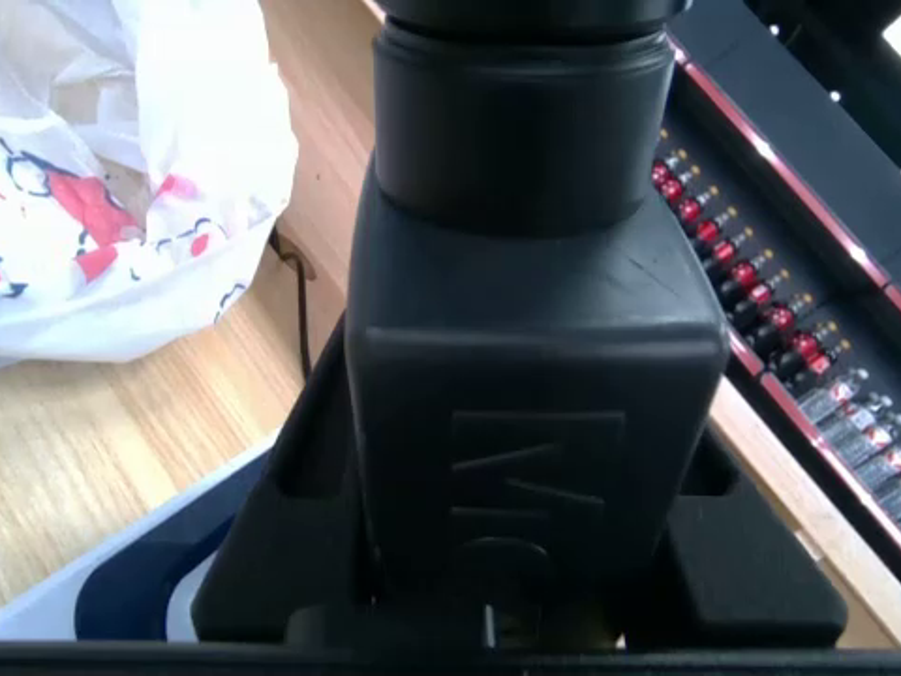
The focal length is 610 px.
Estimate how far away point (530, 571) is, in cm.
7.5
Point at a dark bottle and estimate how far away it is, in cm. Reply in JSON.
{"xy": [776, 322], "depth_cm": 179.4}
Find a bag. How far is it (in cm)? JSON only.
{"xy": [68, 139], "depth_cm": 30.1}
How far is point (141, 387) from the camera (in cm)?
23.7
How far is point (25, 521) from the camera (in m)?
0.164
